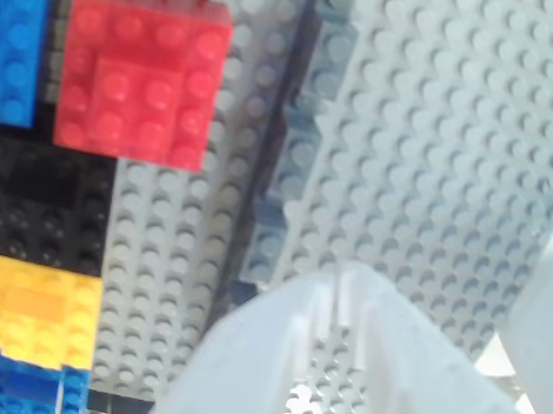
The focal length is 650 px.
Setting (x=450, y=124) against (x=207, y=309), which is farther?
(x=207, y=309)

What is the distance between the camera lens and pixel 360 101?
0.152 metres

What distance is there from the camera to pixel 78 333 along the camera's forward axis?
0.507ft

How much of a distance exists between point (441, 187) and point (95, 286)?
93 millimetres

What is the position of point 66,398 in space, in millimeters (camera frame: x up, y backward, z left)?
(-56, -167, 60)

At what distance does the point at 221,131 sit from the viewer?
15.3 cm

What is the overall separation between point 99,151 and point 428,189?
0.289 ft

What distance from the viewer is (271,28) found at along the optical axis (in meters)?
0.142

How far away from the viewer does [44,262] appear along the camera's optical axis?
13.9cm

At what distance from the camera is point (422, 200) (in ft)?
0.564

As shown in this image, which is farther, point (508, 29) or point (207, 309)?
point (207, 309)

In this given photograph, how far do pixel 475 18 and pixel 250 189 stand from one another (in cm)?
7.1

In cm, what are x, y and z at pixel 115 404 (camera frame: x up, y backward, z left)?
(-6.6, -19.5, 5.2)

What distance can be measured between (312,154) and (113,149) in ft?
0.137

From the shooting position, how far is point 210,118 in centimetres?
12.9

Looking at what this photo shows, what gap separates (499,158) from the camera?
0.550 ft

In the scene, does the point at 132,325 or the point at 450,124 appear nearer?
the point at 450,124

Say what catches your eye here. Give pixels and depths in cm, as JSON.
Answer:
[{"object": "thin dark wall", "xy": [298, 148], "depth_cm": 13.5}, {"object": "red brick", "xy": [141, 73], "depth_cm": 11.2}]
